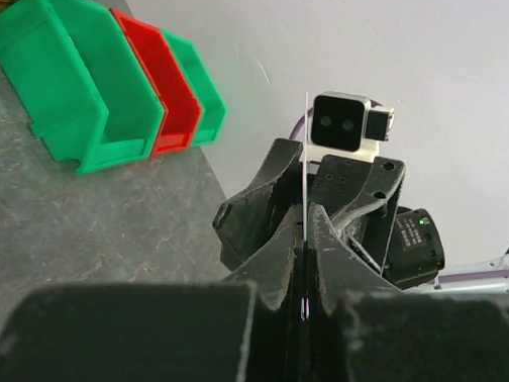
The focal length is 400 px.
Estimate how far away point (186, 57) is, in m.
0.698
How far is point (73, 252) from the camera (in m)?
0.358
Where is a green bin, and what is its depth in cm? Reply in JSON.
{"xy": [61, 49], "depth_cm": 36.3}
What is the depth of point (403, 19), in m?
0.716
